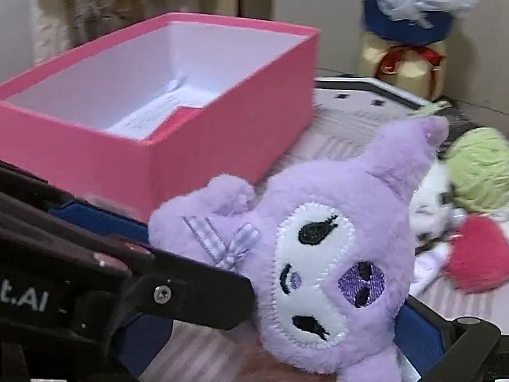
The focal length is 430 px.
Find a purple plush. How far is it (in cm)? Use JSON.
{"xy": [326, 245], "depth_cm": 13.6}
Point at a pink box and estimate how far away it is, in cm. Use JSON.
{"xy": [174, 101], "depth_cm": 51.9}
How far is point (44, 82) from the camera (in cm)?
34.7
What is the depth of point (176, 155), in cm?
25.1
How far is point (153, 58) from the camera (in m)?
0.49
